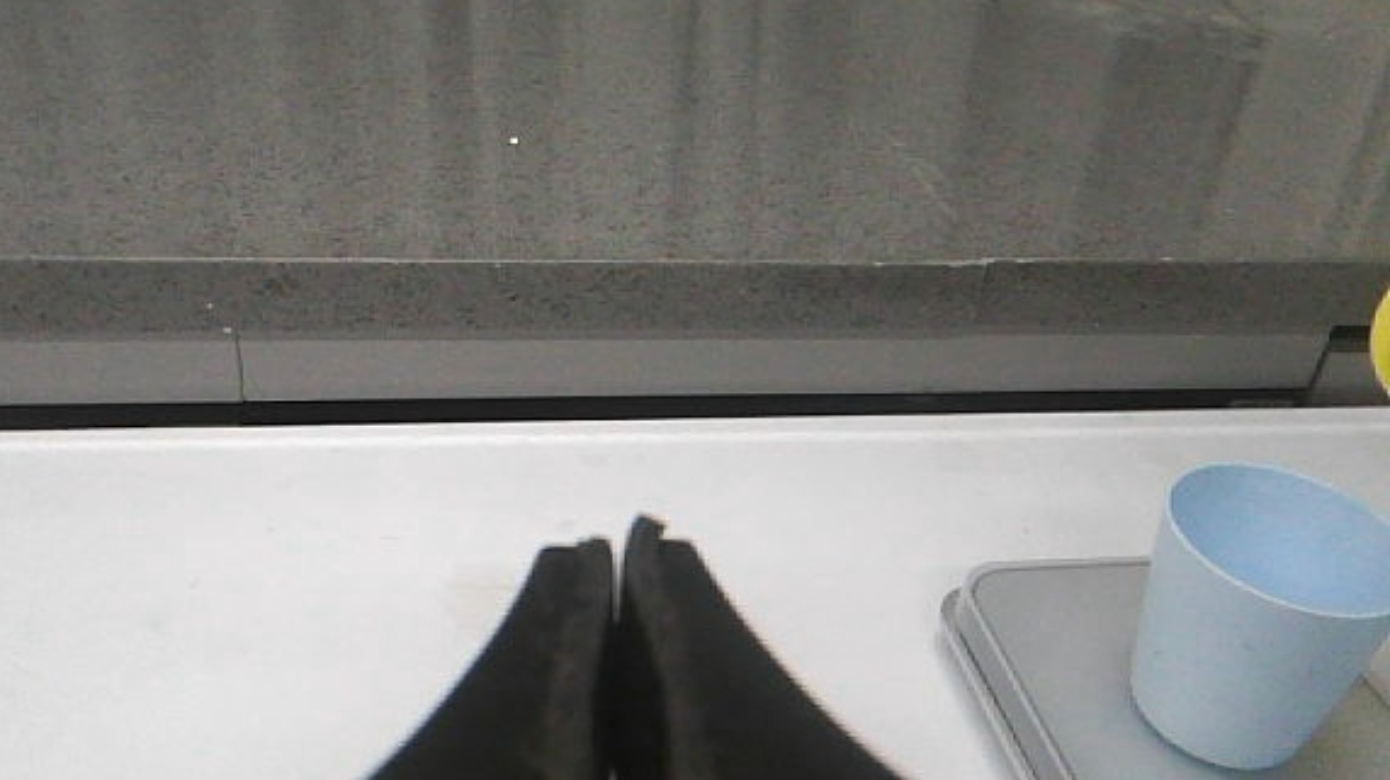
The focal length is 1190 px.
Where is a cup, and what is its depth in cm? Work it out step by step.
Location: (1274, 664)
Endpoints: (1239, 766), (1292, 472)
Apparent span = √((1292 - 1239)² + (766 - 472)²) = 299 px
Actual span ≈ 10.0 cm
Distance = focal length · actual span / apparent span = 1190 · 10.0 / 299 = 39.8 cm
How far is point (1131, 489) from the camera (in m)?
0.60
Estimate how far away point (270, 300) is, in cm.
56.9
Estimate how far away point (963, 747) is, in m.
0.46
